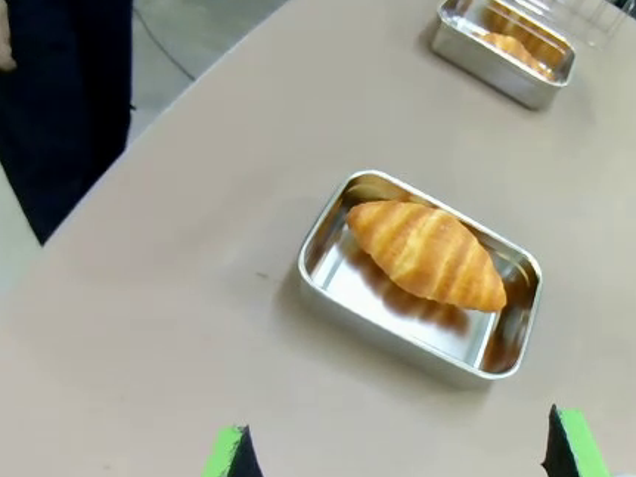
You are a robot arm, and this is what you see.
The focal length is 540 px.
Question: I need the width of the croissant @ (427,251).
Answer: To fit around the croissant @ (427,251), the fingers should spread 7.2 cm.

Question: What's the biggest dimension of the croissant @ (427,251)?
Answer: The actual length of the croissant @ (427,251) is close to 11.9 cm.

